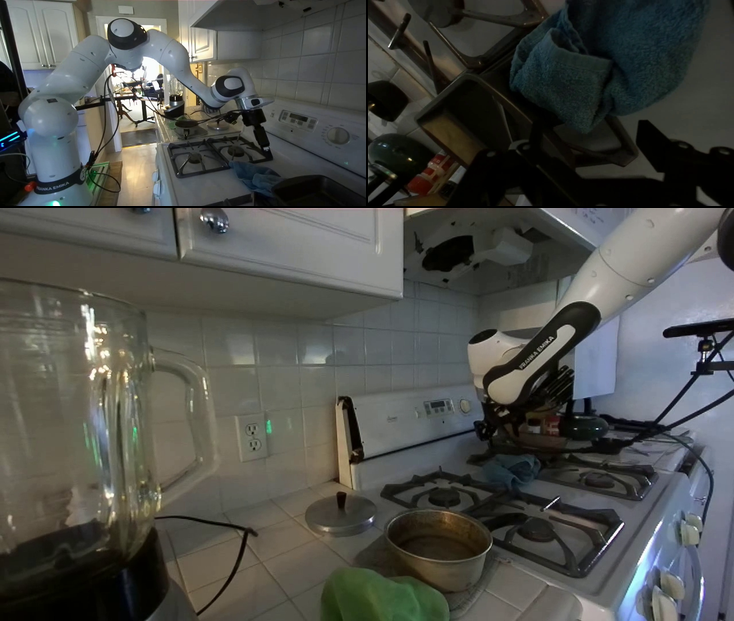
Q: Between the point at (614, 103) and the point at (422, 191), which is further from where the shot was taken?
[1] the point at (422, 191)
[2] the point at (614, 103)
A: [1] the point at (422, 191)
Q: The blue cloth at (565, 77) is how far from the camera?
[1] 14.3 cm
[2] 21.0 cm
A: [2] 21.0 cm
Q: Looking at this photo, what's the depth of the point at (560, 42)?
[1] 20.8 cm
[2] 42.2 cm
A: [1] 20.8 cm
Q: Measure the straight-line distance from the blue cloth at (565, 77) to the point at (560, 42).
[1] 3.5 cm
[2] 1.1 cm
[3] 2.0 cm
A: [1] 3.5 cm
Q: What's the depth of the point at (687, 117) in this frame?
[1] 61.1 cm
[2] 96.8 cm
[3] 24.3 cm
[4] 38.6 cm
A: [3] 24.3 cm
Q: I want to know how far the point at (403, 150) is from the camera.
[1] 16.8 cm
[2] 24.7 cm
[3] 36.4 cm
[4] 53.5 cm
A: [4] 53.5 cm
